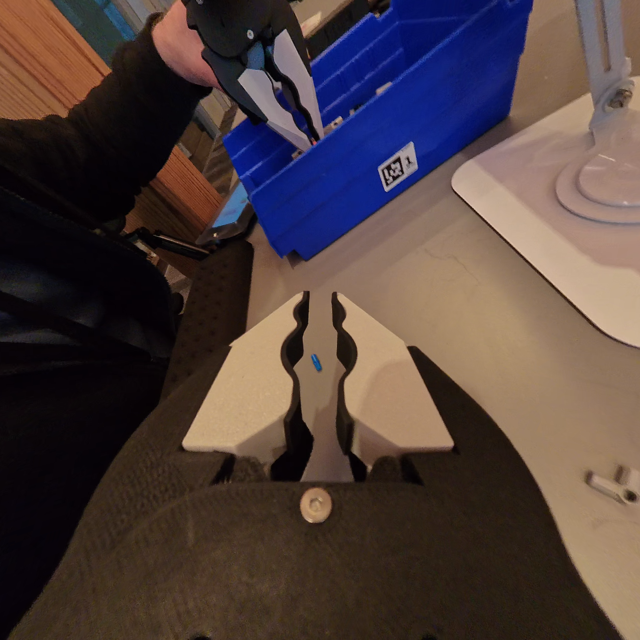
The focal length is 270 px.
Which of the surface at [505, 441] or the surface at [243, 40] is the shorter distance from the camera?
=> The surface at [505, 441].
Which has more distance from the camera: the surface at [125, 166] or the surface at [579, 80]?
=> That's the surface at [125, 166].
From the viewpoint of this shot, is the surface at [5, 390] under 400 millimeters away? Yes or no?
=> yes
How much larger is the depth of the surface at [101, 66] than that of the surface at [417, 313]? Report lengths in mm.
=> 284 millimeters.
